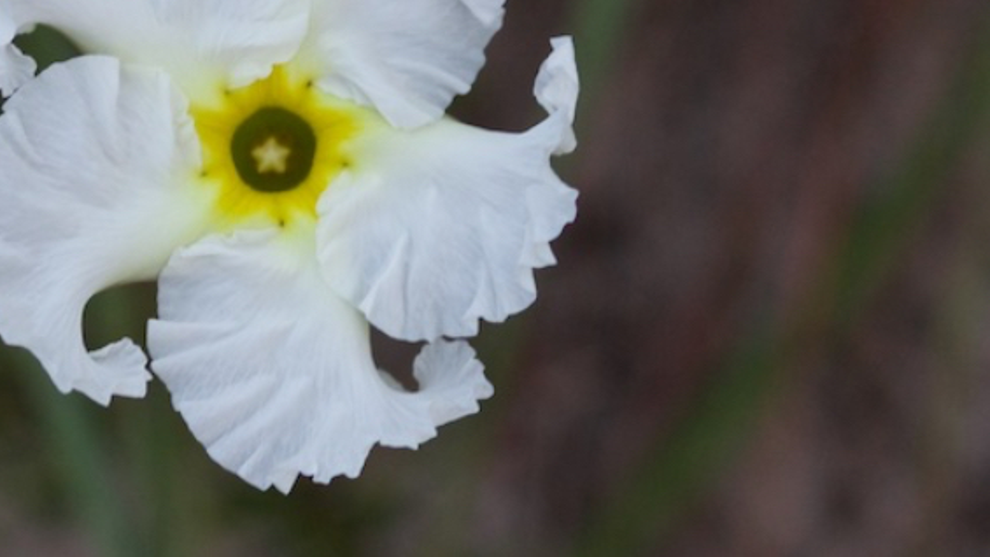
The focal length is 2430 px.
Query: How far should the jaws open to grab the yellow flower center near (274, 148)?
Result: 10 millimetres
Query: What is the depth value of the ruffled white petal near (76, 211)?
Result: 148 millimetres
